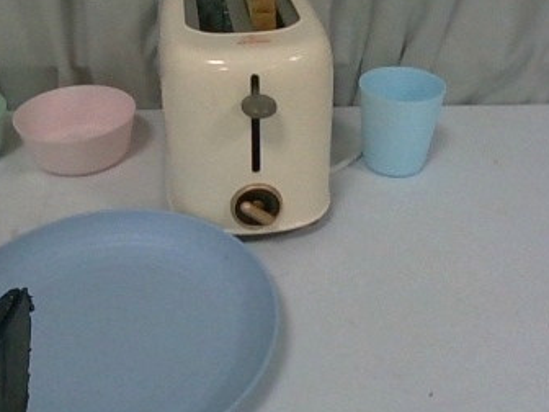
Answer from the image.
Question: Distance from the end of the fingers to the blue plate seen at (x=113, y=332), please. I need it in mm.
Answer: 362 mm

